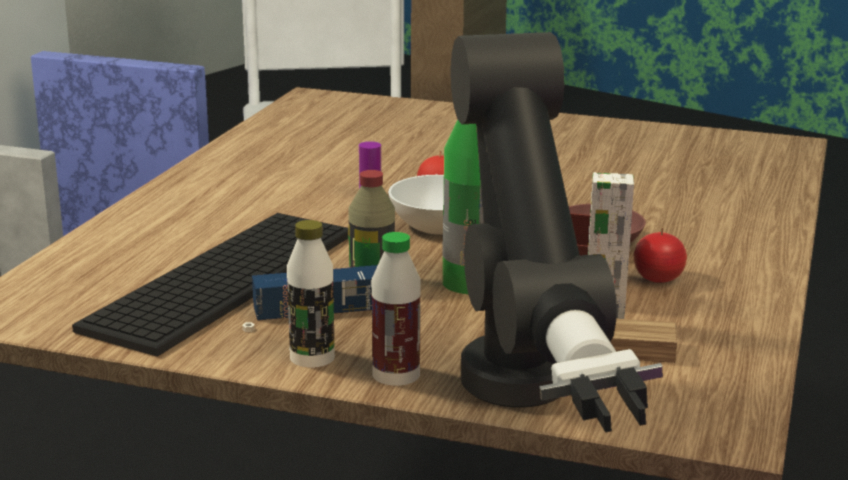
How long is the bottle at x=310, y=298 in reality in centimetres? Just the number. 17
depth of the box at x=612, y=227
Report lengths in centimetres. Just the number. 156
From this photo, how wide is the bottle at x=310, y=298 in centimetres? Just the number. 5
